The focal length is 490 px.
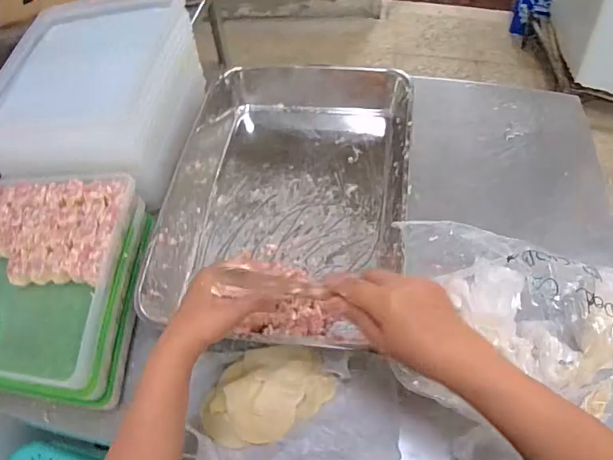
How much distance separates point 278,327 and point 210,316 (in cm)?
15.4

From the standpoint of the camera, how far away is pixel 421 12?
2.469 m

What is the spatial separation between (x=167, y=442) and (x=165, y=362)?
0.236 ft

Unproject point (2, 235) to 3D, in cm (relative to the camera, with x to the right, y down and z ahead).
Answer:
(-44.1, 0.1, 61.4)

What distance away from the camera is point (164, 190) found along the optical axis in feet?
2.283

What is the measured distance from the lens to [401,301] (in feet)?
1.285

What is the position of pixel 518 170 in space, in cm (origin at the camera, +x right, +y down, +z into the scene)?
(34.1, -10.0, 74.3)

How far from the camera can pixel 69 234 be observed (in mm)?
602

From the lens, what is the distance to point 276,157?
80.1 cm

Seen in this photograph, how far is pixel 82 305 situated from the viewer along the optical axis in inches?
22.57

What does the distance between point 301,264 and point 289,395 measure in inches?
7.19

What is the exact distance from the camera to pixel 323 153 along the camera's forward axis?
2.589 ft

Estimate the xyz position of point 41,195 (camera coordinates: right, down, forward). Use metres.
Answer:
(-0.387, -0.054, 0.643)

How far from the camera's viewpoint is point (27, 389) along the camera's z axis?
54.1cm

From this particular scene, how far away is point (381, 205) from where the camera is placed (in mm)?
715
